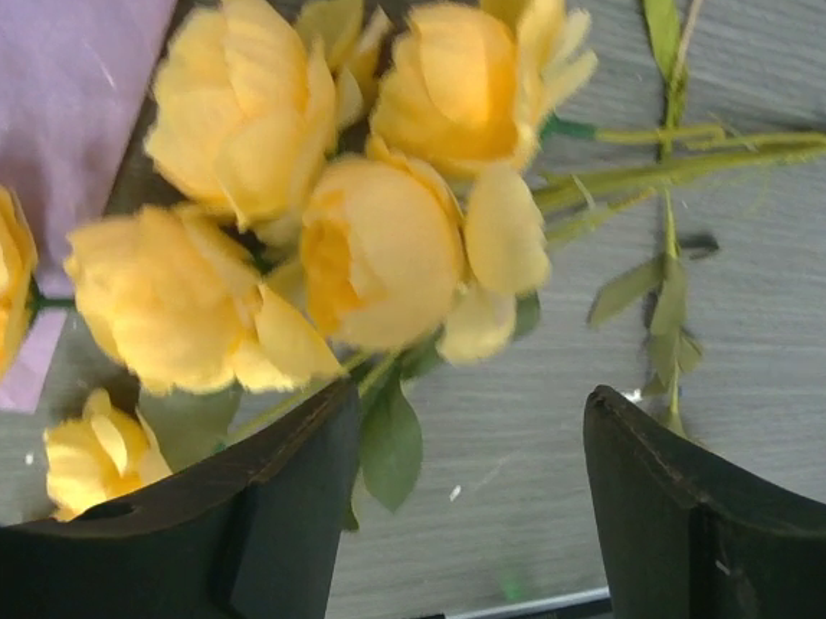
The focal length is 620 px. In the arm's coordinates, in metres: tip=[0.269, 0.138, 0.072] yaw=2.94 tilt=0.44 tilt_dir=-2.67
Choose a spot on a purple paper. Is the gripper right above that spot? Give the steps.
Purple paper: pixel (17, 46)
Going straight down, the gripper lands at: (399, 270)
Gap right in the picture ≈ -0.078 m
Gap up in the picture ≈ 0.074 m
Picture right, in the arm's axes = (cos(yaw), sin(yaw)) = (cos(2.94), sin(2.94)) = (-0.980, 0.200)
Picture up, in the arm's axes = (-sin(yaw), cos(yaw)) = (-0.200, -0.980)
Move = gap right · picture right + gap up · picture up = -0.078 · (-0.980, 0.200) + 0.074 · (-0.200, -0.980) = (0.062, -0.088) m
Goal = tip + move = (0.269, 0.138) + (0.062, -0.088) = (0.331, 0.050) m
Distance to move = √(0.062² + (-0.088)²) = 0.108 m
Lined up (within 0.02 m)? 0.108 ≥ 0.02, so no
